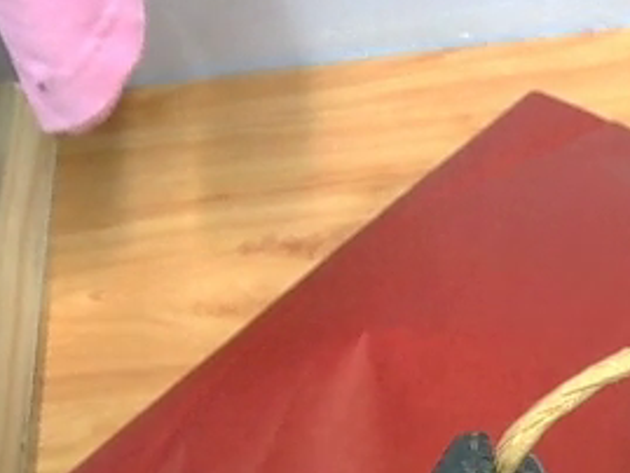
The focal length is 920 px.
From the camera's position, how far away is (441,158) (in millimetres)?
552

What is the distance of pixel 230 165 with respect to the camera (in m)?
0.573

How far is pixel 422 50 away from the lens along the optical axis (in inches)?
23.59

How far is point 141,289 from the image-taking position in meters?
0.535

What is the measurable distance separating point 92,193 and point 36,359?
4.29 inches

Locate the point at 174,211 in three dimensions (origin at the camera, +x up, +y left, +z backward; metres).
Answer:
(0.012, 0.078, -0.561)

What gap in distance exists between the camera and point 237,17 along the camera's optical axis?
57.7cm

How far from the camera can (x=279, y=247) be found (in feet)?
1.755

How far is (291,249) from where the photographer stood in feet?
1.750

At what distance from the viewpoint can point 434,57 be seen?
1.953 ft

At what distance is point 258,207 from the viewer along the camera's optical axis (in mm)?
553

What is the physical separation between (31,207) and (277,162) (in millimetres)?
137

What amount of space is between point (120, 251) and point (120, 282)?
0.067 feet

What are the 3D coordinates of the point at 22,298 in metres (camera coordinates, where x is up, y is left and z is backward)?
(-0.035, 0.151, -0.520)

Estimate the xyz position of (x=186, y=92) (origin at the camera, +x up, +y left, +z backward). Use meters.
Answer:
(0.087, 0.076, -0.610)
